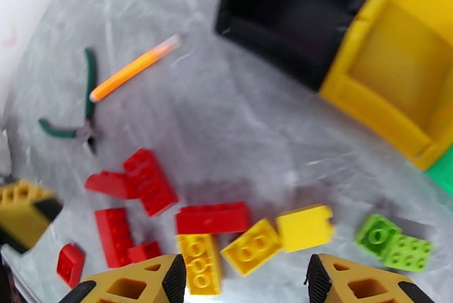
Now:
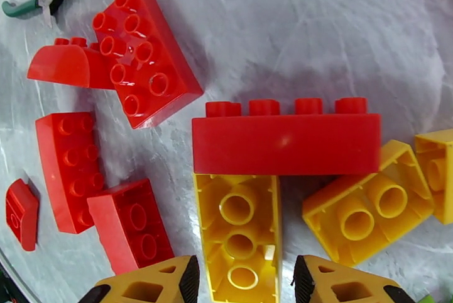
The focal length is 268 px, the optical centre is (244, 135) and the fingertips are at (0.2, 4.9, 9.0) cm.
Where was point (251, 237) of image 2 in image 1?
[203, 262]
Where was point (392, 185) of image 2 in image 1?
[258, 237]
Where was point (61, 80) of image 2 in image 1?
[110, 193]
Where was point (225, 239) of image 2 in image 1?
[191, 263]
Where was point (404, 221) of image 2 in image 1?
[267, 252]
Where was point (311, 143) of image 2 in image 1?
[218, 221]
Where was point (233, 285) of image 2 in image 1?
[197, 285]
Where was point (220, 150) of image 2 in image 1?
[186, 225]
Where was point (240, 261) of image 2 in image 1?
[199, 273]
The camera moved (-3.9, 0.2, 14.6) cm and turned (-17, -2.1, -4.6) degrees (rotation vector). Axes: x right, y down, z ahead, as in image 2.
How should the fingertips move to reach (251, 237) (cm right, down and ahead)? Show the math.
Match in image 1: (203, 262)
Lens distortion: too large to triangulate
Estimated depth ≈ 9.8 cm
Right of the camera ≈ 0.2 cm
Down from the camera ≈ 4.0 cm
Offset = (right, down, depth) - fingertips = (0.2, 4.0, 9.8) - (0.2, 4.9, 9.0) = (0.0, -0.9, 0.8) cm
Between the fingers? maybe
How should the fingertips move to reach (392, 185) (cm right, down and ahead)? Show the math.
Match in image 1: (258, 237)
Lens distortion: too large to triangulate
Estimated depth ≈ 8.6 cm
Right of the camera ≈ 5.5 cm
Down from the camera ≈ 1.9 cm
Offset = (right, down, depth) - fingertips = (5.5, 1.9, 8.6) - (0.2, 4.9, 9.0) = (5.3, -3.0, -0.4) cm
Between the fingers? no
